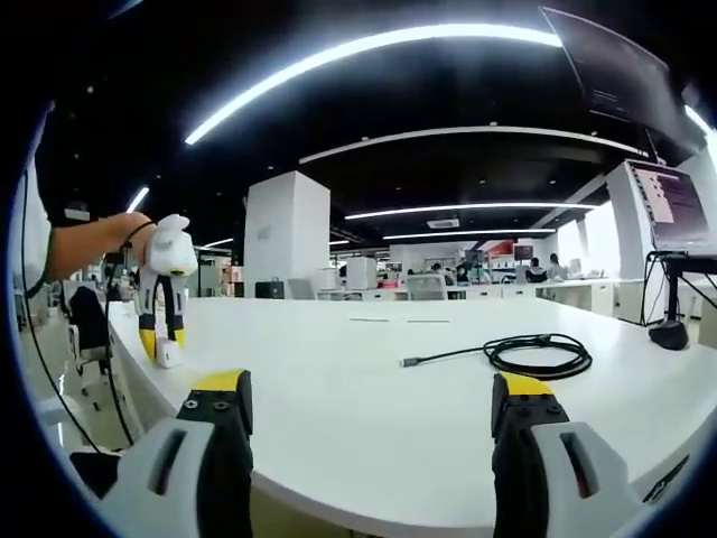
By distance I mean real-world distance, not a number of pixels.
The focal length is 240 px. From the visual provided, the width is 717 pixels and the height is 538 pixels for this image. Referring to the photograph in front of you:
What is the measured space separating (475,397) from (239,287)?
4406 millimetres

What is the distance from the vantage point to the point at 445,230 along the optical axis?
561.3cm

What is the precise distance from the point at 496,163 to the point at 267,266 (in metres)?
4.029

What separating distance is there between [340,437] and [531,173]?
461.0cm

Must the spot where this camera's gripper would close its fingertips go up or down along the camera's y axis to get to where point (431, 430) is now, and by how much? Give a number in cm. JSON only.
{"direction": "down", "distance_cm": 6.9}

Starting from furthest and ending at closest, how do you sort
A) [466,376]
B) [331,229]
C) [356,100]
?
[331,229], [356,100], [466,376]

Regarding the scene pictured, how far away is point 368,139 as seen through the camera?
2.713 m

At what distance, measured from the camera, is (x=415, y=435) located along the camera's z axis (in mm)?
149

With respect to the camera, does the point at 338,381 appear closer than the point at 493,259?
Yes

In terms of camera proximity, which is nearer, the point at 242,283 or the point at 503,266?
the point at 242,283

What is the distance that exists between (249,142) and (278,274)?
1.988m

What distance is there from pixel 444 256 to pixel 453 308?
16.889 ft

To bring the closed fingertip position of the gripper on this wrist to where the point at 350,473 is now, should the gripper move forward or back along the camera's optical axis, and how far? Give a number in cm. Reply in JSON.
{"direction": "back", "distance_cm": 2.0}

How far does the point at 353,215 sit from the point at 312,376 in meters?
5.481

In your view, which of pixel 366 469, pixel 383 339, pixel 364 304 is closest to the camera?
pixel 366 469

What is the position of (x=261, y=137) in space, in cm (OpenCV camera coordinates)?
(-148.5, -183.9, 255.6)

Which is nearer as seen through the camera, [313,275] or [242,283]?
[313,275]

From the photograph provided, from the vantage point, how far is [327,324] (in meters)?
0.644

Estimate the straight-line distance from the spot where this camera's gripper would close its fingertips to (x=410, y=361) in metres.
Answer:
0.195

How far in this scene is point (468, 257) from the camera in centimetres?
575.7

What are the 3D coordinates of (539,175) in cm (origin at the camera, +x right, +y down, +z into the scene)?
(305.1, -178.8, 323.9)

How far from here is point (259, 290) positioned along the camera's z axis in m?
3.080

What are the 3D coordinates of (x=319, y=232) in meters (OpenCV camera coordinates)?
(-0.880, -0.697, 3.916)

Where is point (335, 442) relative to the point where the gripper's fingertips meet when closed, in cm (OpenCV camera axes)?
(-3.8, 7.1, 1.5)

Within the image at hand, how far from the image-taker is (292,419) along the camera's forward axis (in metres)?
0.171

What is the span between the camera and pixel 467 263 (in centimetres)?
578.1

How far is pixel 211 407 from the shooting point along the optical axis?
2.56 inches
